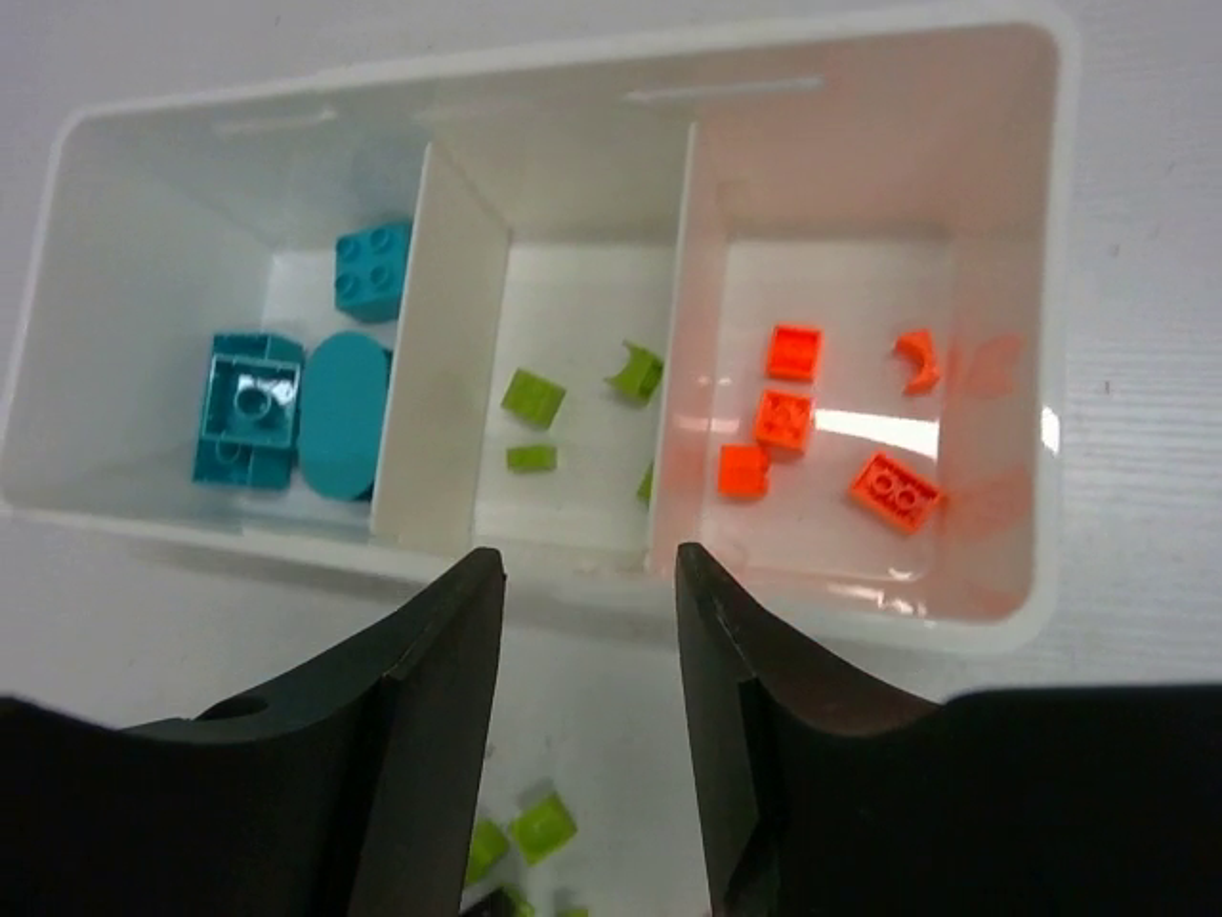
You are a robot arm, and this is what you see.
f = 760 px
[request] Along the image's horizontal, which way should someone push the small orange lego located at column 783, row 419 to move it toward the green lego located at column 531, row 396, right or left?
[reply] left
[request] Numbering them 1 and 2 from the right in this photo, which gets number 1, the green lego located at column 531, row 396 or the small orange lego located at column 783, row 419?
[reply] the small orange lego
